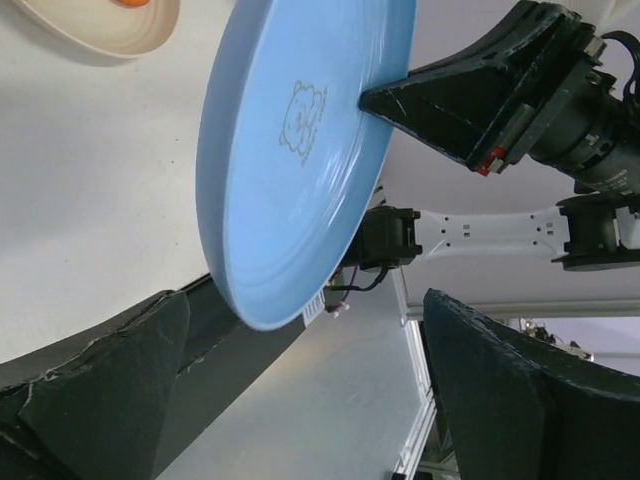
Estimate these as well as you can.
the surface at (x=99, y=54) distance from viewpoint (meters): 0.355
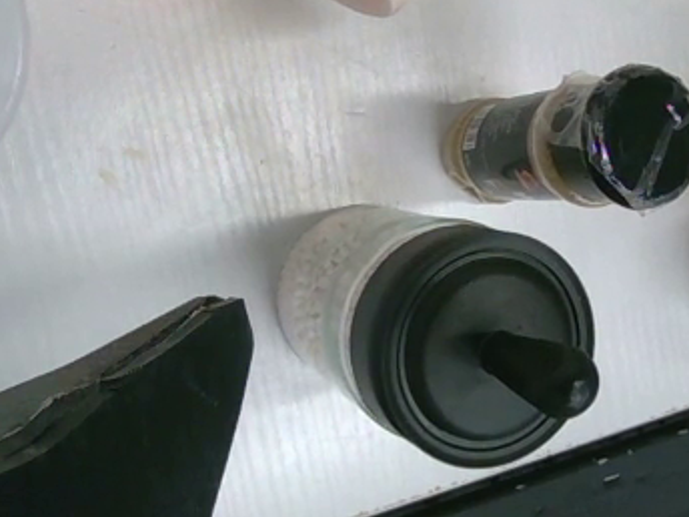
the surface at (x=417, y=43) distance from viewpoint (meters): 0.322
